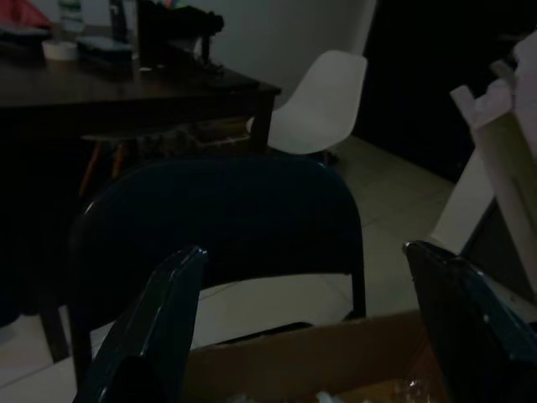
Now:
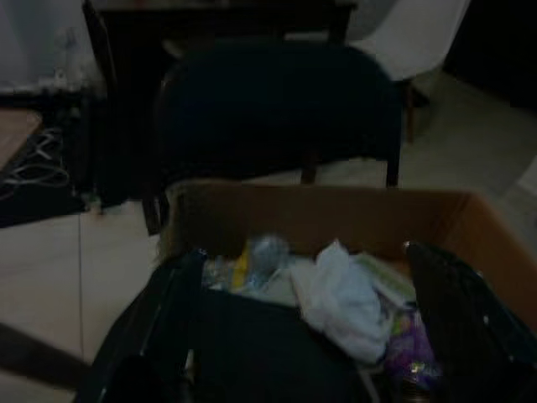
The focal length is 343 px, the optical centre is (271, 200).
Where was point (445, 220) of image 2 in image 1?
[418, 334]
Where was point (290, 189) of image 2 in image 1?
[258, 342]
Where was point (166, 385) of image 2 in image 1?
on the gripper
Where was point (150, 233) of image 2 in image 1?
[55, 360]
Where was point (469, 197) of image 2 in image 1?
hidden
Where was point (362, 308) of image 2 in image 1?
out of view
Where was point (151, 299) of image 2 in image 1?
on the gripper
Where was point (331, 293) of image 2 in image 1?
out of view
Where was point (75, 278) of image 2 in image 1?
out of view
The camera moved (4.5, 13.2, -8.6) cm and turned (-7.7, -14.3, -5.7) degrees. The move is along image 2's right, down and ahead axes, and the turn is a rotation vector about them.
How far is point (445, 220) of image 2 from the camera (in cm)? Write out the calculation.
Same point in image 1: (418, 334)
Lens distortion: small
Corrected for the turn = (418, 334) rotated by (7.7, 14.3, 5.7) degrees = (509, 318)
Parallax in y = 318 - 220 = 98 px
Pixels from centre = 318 - 200 = 118 px
Depth = (focal length * move down - pixels from centre * move ahead) / parallax = (343 * 13.2 - 118 * (-8.6)) / 98 = (4527.6 - (-1014.8)) / 98 = 5542.4 / 98 = 56.6 cm
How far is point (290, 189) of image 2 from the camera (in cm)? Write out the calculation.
Same point in image 1: (258, 342)
Lens distortion: small
Corrected for the turn = (258, 342) rotated by (7.7, 14.3, 5.7) degrees = (332, 295)
Parallax in y = 295 - 189 = 106 px
Pixels from centre = 295 - 200 = 95 px
Depth = (focal length * move down - pixels from centre * move ahead) / parallax = (343 * 13.2 - 95 * (-8.6)) / 106 = (4527.6 - (-817)) / 106 = 5344.6 / 106 = 50.4 cm
